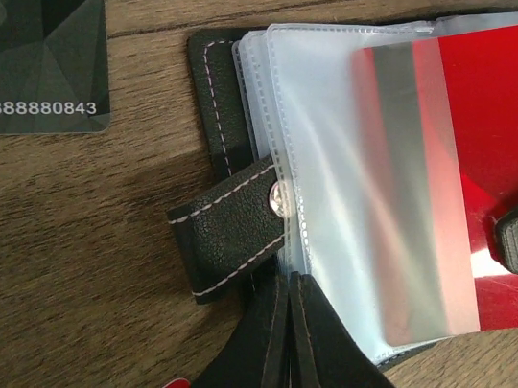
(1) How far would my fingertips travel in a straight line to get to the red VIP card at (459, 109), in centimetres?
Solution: Approximately 7.0 cm.
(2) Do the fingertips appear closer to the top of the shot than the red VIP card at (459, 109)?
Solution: No.
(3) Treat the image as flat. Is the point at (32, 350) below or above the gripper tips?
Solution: Below.
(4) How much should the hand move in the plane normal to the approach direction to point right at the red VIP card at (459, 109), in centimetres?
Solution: 4.9 cm to the right, 4.0 cm up.
